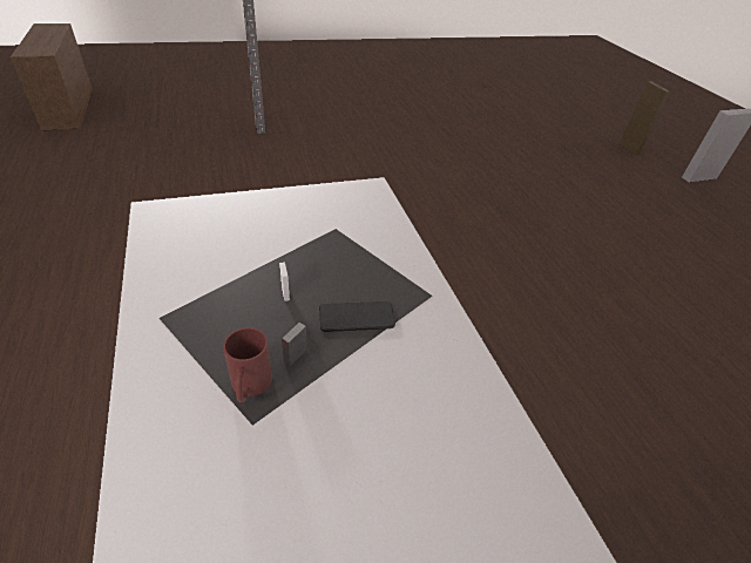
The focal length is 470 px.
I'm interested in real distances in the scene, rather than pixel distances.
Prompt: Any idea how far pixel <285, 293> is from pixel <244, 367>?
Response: 9 in

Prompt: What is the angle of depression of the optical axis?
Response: 43 deg

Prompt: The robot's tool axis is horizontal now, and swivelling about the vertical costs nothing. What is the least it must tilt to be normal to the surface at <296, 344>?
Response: 1 deg

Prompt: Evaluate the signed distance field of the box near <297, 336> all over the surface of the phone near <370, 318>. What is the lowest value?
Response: 2 in

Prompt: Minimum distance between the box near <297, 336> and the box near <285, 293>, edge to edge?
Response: 5 in

